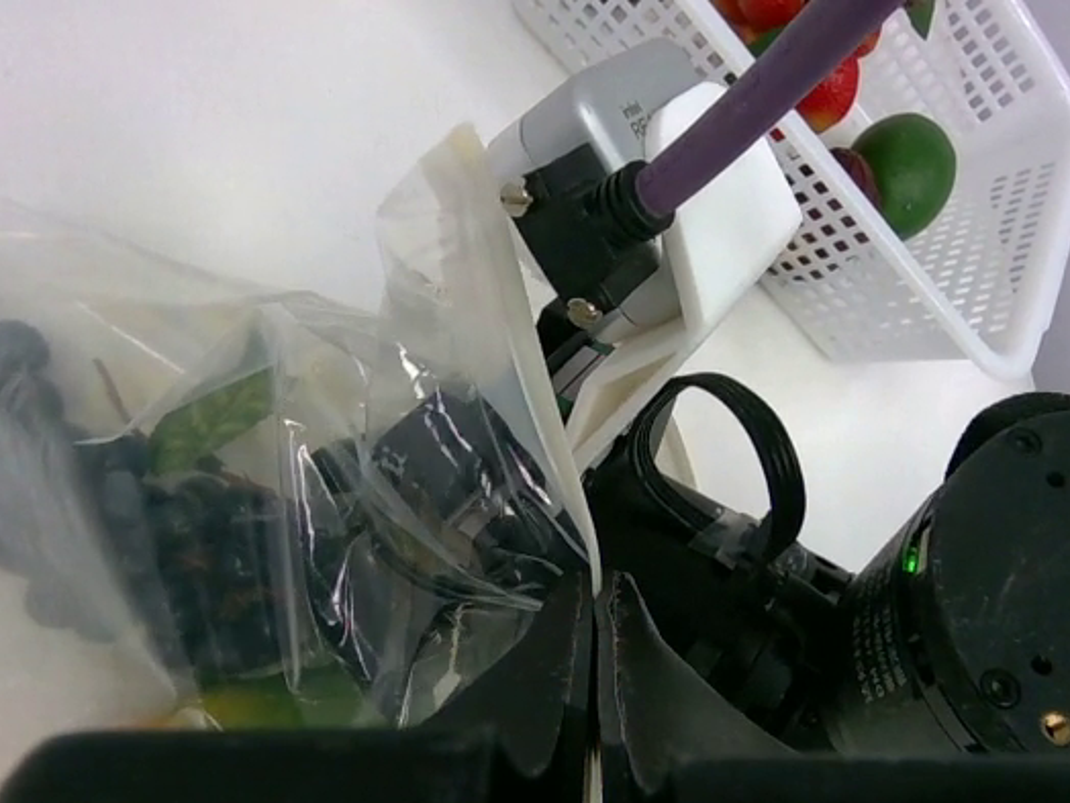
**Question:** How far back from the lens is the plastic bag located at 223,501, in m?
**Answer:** 0.243m.

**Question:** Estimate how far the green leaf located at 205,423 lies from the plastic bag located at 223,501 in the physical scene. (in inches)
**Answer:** I'd say 1.1in.

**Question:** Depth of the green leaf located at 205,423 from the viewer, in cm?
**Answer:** Around 25.2cm.

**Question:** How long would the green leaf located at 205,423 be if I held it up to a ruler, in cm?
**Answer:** Roughly 4.4cm.

